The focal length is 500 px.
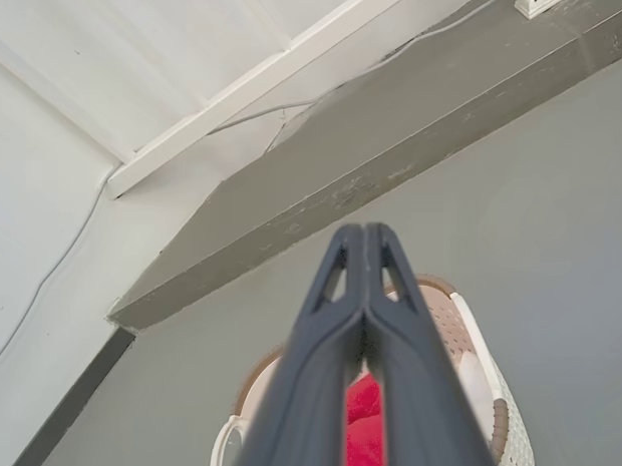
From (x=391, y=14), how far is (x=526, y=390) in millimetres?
821

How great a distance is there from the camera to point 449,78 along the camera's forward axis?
0.842 metres

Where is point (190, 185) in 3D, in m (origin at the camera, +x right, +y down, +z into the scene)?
(-0.274, -0.108, 1.140)

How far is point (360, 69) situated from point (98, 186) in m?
0.615

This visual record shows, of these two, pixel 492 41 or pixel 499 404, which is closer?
pixel 499 404

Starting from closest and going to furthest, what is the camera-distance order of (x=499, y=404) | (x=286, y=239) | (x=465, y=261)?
(x=499, y=404)
(x=465, y=261)
(x=286, y=239)

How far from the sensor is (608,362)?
1.582ft

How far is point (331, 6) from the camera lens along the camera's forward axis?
1.044 m

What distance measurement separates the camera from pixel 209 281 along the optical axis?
3.353 ft

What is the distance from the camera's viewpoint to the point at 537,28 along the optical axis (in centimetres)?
76.9

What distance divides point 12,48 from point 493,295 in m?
0.879

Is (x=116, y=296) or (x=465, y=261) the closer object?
(x=465, y=261)

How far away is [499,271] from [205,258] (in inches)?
22.59

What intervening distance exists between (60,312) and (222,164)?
0.455 metres

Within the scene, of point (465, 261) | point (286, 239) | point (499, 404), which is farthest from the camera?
point (286, 239)

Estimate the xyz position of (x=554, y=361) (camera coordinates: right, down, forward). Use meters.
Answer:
(0.259, 0.137, 0.517)

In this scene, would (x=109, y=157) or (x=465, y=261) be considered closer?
(x=465, y=261)

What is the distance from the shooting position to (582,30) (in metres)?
0.694

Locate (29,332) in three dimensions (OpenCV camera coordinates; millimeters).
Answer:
(-544, 191, 1001)

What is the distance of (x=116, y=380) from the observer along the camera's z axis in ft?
3.502

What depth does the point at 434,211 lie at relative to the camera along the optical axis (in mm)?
766

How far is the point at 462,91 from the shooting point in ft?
2.578

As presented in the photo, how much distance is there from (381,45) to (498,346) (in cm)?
74.9
